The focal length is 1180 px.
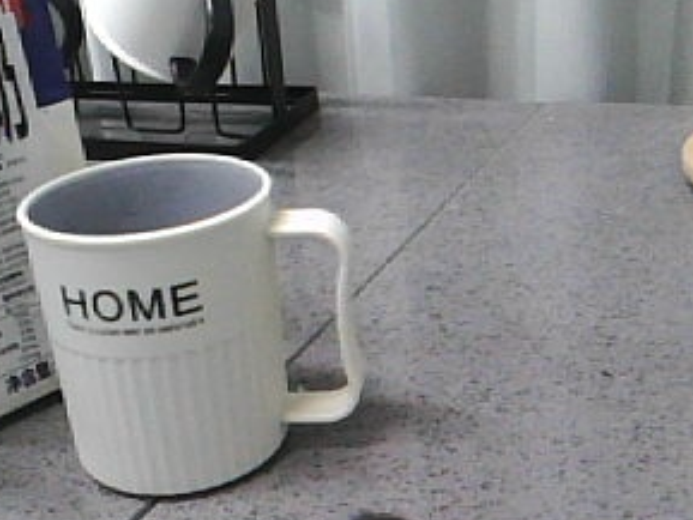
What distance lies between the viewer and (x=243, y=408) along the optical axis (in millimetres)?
390

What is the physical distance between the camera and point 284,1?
0.82 metres

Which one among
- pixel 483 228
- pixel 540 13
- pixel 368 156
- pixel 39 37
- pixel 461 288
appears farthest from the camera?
pixel 540 13

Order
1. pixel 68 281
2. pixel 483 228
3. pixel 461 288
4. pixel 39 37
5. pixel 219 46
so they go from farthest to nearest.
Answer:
1. pixel 219 46
2. pixel 483 228
3. pixel 461 288
4. pixel 39 37
5. pixel 68 281

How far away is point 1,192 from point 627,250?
28.9 centimetres

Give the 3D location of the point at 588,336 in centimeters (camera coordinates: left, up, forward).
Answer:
(-9.9, -3.1, 48.1)

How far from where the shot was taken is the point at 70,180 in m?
0.41

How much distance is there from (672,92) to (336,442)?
0.44 metres

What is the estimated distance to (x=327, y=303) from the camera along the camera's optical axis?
52.5cm

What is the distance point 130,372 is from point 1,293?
83 mm

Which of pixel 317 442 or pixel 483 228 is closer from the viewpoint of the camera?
pixel 317 442

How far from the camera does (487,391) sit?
1.465 ft

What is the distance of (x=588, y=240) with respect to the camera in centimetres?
57.0

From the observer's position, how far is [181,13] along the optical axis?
2.146ft

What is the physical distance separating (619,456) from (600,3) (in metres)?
0.42

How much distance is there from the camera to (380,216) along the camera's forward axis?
24.34 inches

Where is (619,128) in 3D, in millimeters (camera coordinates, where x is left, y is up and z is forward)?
(-167, 80, 725)

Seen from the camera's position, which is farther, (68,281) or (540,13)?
(540,13)

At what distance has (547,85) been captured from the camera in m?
0.78

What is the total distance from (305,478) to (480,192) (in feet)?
0.90

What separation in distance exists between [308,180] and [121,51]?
129 mm

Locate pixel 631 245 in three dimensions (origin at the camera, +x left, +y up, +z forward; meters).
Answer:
(-0.135, 0.007, 0.561)

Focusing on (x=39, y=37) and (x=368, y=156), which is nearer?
(x=39, y=37)
